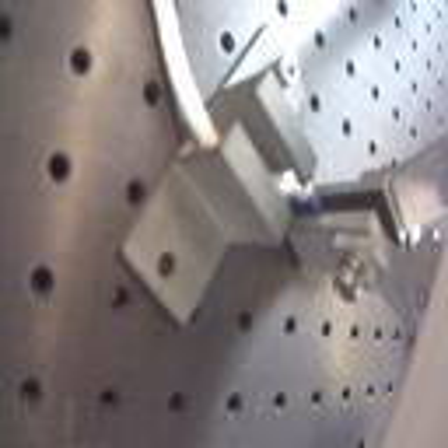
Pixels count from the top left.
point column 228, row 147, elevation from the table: 2.7 centimetres
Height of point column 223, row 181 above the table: 2.1 centimetres
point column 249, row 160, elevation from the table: 2.7 centimetres
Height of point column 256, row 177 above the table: 2.7 centimetres
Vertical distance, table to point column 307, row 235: 1.9 centimetres
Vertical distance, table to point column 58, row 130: 0.0 centimetres
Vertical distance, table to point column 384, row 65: 0.0 centimetres
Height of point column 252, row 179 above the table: 2.7 centimetres
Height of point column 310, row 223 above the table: 1.8 centimetres
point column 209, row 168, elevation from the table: 1.8 centimetres
